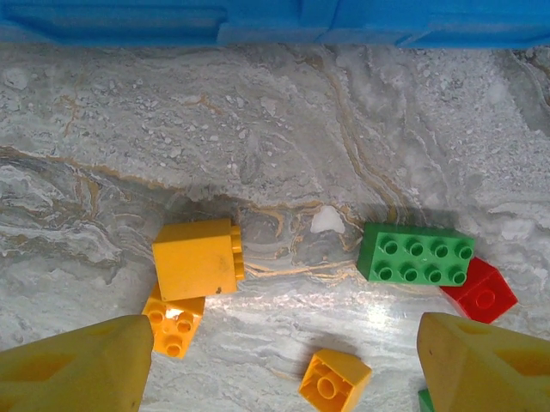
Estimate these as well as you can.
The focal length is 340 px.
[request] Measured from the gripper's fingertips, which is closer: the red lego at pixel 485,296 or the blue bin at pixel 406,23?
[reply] The blue bin.
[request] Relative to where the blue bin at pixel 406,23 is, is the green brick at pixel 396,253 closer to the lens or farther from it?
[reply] Farther.
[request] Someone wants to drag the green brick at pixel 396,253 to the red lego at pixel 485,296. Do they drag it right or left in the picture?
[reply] Right.
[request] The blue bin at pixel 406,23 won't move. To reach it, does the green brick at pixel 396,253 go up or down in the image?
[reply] Up.
